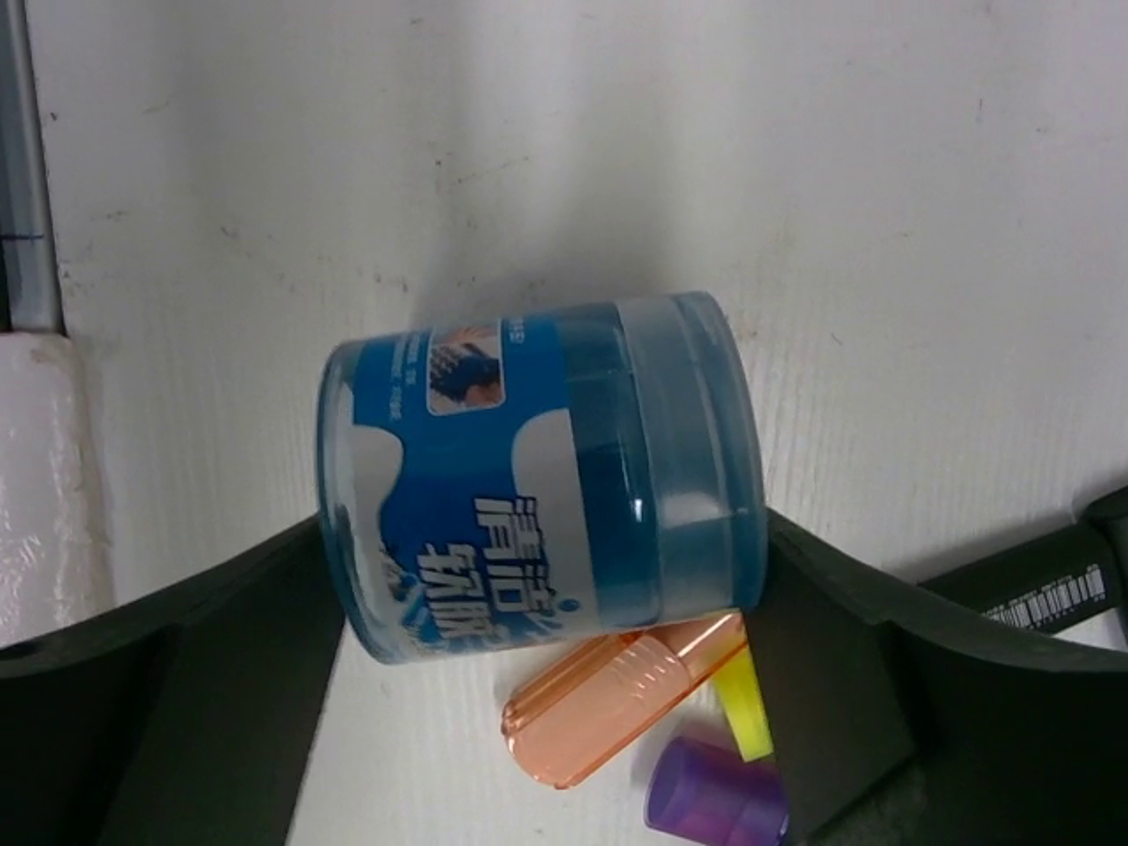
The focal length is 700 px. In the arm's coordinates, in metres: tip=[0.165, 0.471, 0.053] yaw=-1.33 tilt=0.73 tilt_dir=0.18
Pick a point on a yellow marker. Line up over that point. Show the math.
Yellow marker: pixel (734, 682)
Spot straight below the gripper: (543, 518)
Gap right in the image ~ 0.047 m
Gap up in the image ~ -0.048 m
Image right, in the arm's axes = (cos(yaw), sin(yaw)) = (cos(-1.33), sin(-1.33)) = (0.238, -0.971)
Image up, in the arm's axes = (-sin(yaw), cos(yaw)) = (0.971, 0.238)
Move = gap right * image right + gap up * image up = 0.047 * (0.238, -0.971) + (-0.048) * (0.971, 0.238) = (-0.035, -0.057) m
Target = tip + move = (0.165, 0.471) + (-0.035, -0.057) = (0.130, 0.414) m
Length of the move = sqrt((-0.035)**2 + (-0.057)**2) = 0.067 m
Lined up to begin with (within 0.02 m)? 0.067 >= 0.02, so no
